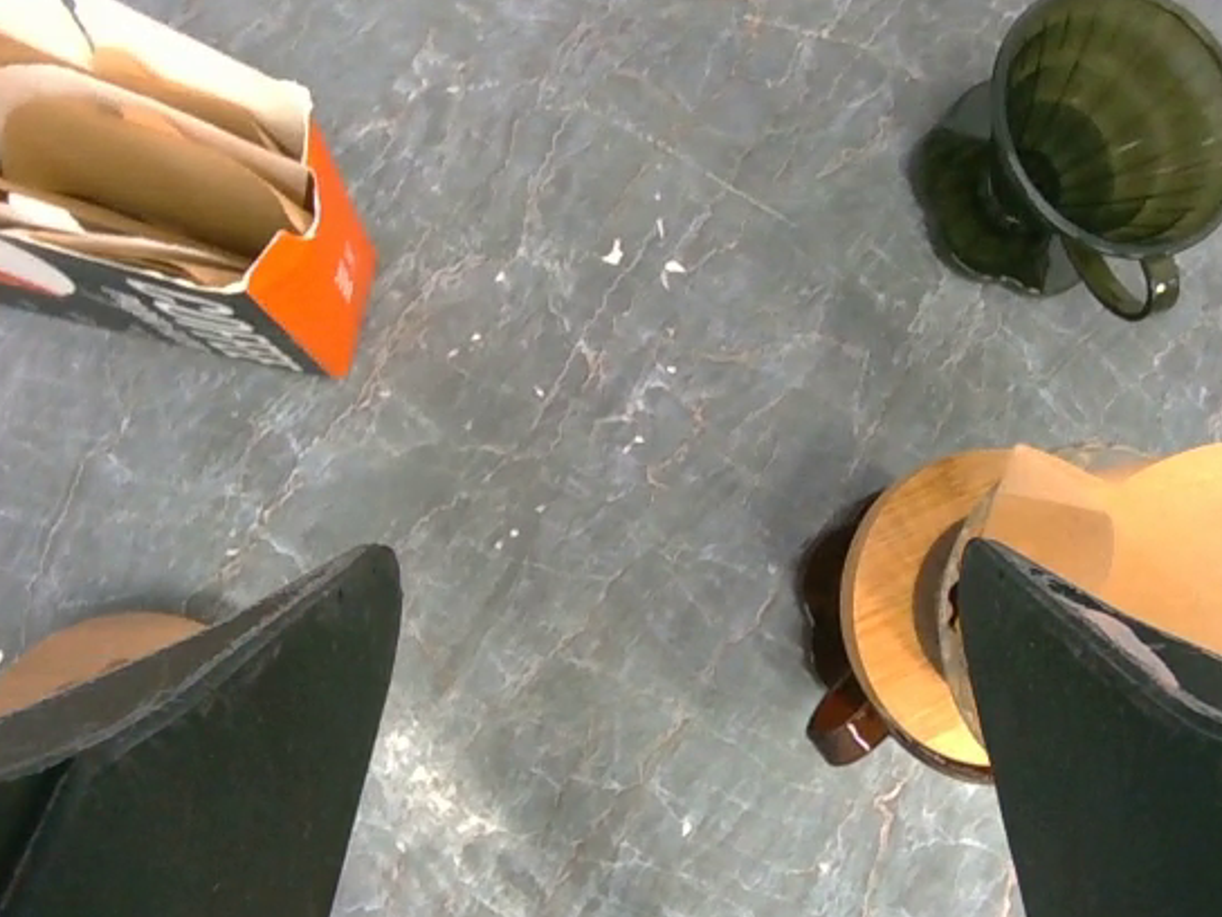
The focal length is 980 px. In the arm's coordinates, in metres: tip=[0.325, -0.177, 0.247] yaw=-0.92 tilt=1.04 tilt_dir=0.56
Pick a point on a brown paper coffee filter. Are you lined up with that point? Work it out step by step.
Brown paper coffee filter: at (106, 641)
Going straight down, the gripper lands at: (581, 579)
Gap right in the image ≈ -0.158 m
Gap up in the image ≈ -0.021 m
Image right, in the arm's axes = (cos(yaw), sin(yaw)) = (cos(-0.92), sin(-0.92)) = (0.606, -0.796)
Image up, in the arm's axes = (-sin(yaw), cos(yaw)) = (0.796, 0.606)
Move = gap right × image right + gap up × image up = -0.158 × (0.606, -0.796) + (-0.021) × (0.796, 0.606) = (-0.112, 0.113) m
Target = tip + move = (0.325, -0.177) + (-0.112, 0.113) = (0.213, -0.064) m
Distance to move = √((-0.112)² + 0.113²) = 0.159 m
Lined up (within 0.02 m)? 0.159 ≥ 0.02, so no
